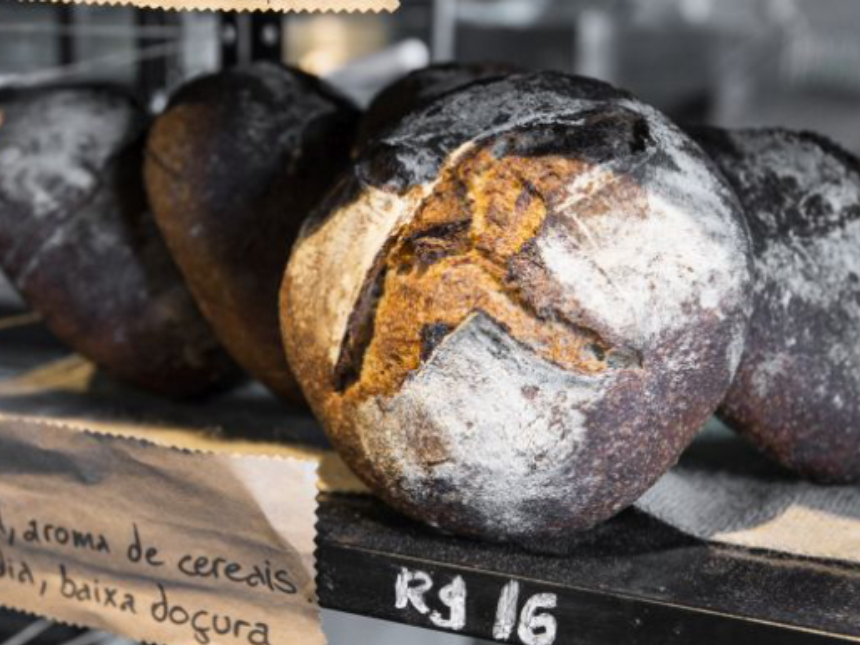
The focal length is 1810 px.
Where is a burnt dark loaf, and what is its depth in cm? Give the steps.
Position in the image: (518, 304)
Edges: (358, 472), (685, 137)
Size in pixels = √((685 - 358)² + (472 - 137)²) = 468 px
Physical size ≈ 20.0 cm
Depth = focal length × physical size / size in pixels = 1810 × 20.0 / 468 = 77.4 cm
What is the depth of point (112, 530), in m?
0.857
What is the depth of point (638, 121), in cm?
79.4
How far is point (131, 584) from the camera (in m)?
0.859
